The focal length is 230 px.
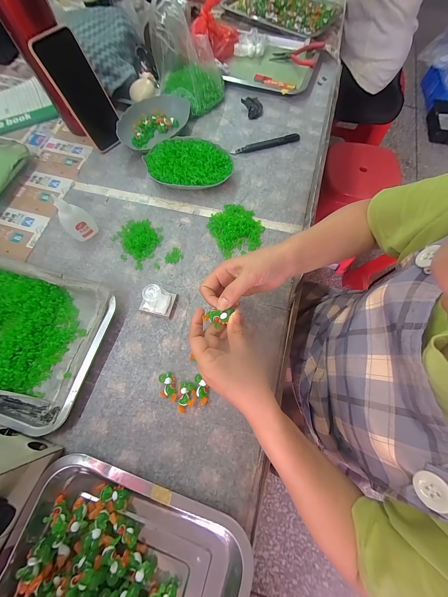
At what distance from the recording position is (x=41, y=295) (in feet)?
1.154

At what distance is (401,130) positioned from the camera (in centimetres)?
145.1

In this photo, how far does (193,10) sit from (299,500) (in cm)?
111.0

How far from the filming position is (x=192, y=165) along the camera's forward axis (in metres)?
0.426

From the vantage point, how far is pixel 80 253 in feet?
1.313

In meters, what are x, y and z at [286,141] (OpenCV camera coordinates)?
(0.130, -0.329, 0.473)

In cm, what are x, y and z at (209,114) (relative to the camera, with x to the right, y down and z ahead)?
(-3.2, -41.3, 50.6)

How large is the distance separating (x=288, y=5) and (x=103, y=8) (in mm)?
465

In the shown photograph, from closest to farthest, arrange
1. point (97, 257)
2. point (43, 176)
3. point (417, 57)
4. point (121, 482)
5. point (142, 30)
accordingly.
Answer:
point (121, 482) → point (97, 257) → point (43, 176) → point (142, 30) → point (417, 57)

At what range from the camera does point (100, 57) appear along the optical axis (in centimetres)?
47.0

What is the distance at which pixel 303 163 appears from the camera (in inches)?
18.16

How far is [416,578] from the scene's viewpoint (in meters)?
0.172

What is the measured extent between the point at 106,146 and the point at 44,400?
1.582 feet

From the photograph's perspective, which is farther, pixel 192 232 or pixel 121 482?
pixel 192 232

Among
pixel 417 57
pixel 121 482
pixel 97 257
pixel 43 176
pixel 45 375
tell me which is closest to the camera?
pixel 121 482

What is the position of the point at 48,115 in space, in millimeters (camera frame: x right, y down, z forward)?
(-393, -410, 505)

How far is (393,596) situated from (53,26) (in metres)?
0.815

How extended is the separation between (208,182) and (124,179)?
0.174 metres

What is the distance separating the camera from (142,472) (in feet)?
0.948

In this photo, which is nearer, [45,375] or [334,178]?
[45,375]

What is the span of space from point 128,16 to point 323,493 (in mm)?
942

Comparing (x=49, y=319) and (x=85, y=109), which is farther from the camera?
(x=85, y=109)

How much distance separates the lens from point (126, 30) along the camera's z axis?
0.498m
